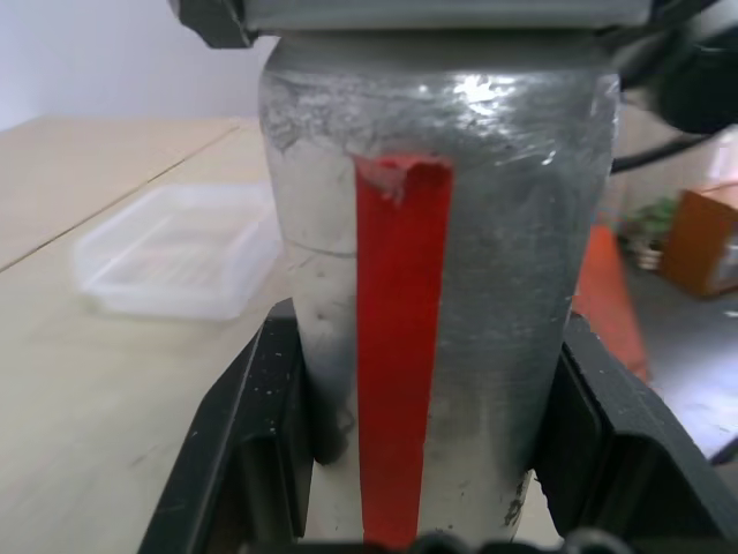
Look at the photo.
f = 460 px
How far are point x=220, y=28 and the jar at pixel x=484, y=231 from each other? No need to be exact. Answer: About 4 cm.
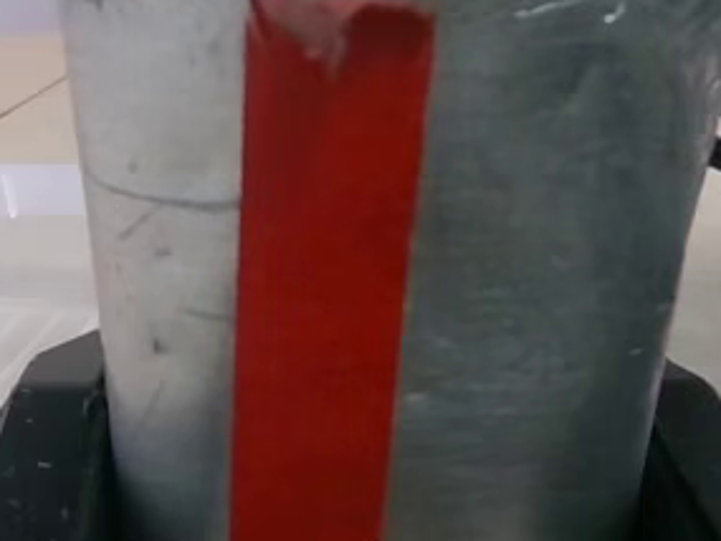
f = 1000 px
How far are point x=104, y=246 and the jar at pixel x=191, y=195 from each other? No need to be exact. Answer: About 1 cm.
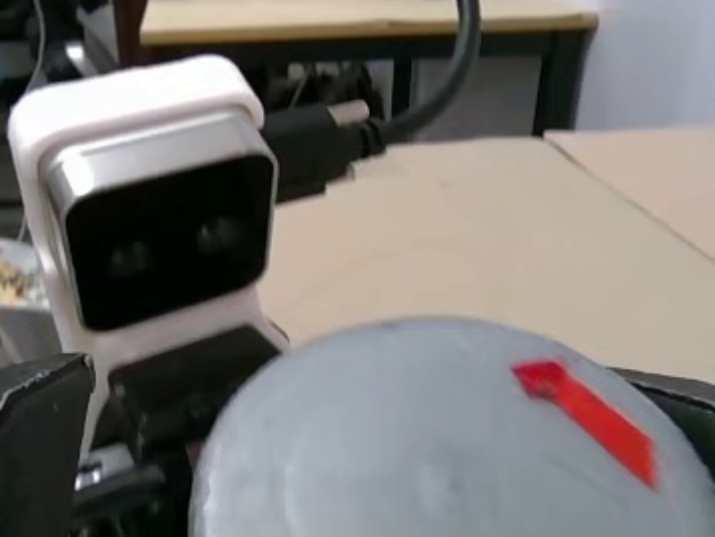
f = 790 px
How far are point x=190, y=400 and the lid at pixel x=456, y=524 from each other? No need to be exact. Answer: About 9 cm.
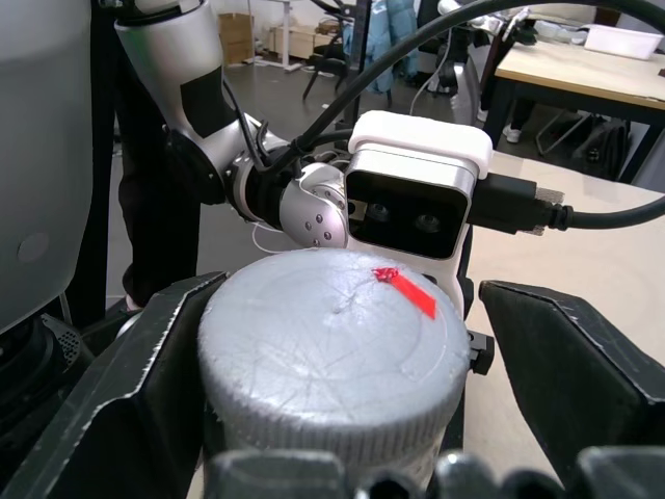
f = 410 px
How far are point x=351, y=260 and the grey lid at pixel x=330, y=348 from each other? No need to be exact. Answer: About 3 cm.
